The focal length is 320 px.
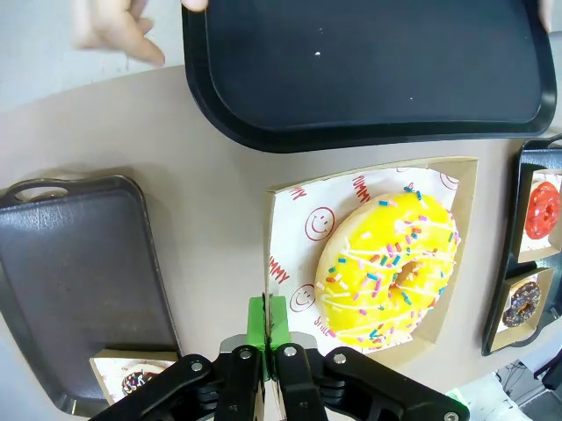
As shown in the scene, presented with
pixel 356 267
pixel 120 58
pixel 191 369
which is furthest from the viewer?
pixel 120 58

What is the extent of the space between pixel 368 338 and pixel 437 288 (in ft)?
0.170

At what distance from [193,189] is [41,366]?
1.330 feet

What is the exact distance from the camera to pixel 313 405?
2.78 inches

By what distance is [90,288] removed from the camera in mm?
347

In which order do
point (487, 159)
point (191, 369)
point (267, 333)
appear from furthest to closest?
1. point (487, 159)
2. point (267, 333)
3. point (191, 369)

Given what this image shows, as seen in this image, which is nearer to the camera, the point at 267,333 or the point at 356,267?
the point at 267,333

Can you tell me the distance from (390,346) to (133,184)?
0.899 ft

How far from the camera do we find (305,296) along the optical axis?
0.531 feet

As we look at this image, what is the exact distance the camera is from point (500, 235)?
409mm

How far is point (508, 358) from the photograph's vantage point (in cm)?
51.9

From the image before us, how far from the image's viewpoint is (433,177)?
16.2cm

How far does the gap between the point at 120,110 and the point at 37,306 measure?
30.3 cm

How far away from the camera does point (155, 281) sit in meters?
0.355

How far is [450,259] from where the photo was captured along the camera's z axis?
0.168m

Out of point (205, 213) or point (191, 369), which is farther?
point (205, 213)

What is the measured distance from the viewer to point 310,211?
0.477 feet

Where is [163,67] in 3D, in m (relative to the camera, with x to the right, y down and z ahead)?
(-0.121, -0.153, 0.292)

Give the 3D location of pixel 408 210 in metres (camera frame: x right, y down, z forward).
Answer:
(0.066, -0.002, 0.154)

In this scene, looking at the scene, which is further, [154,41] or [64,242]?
[64,242]

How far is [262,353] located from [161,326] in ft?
1.057

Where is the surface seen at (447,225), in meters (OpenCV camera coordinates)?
(0.094, 0.006, 0.161)
